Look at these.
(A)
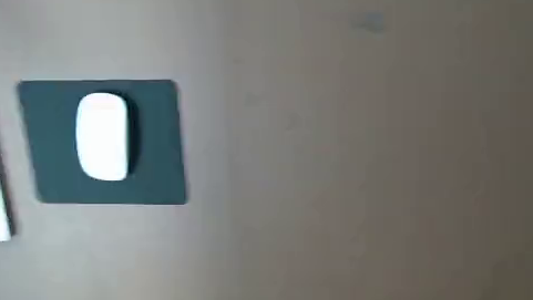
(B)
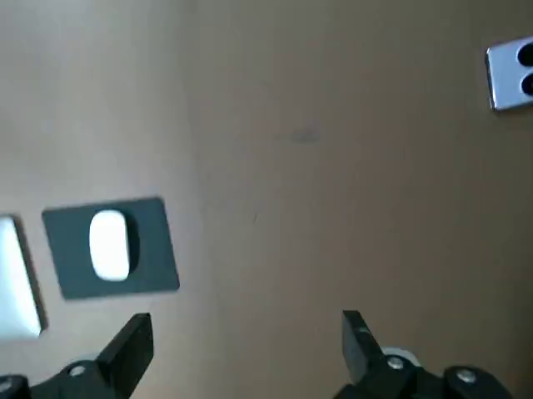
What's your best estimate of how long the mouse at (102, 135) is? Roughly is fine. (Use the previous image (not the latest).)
Maybe 11 cm.

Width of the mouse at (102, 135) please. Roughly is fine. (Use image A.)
My estimate is 7 cm.

